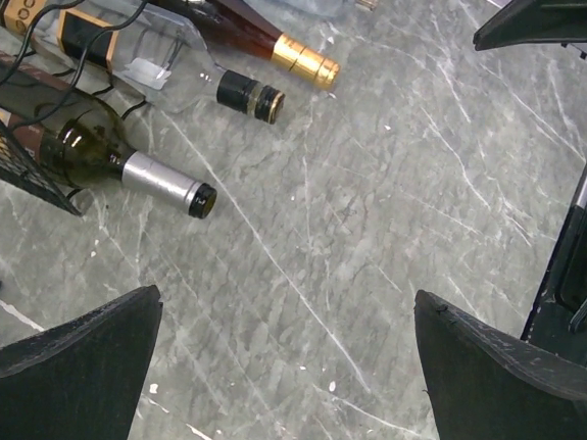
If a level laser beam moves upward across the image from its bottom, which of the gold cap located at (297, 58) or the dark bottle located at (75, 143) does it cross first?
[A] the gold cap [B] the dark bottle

[B]

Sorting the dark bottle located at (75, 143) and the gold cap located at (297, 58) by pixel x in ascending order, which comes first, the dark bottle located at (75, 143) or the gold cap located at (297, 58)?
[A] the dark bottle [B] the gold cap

[A]

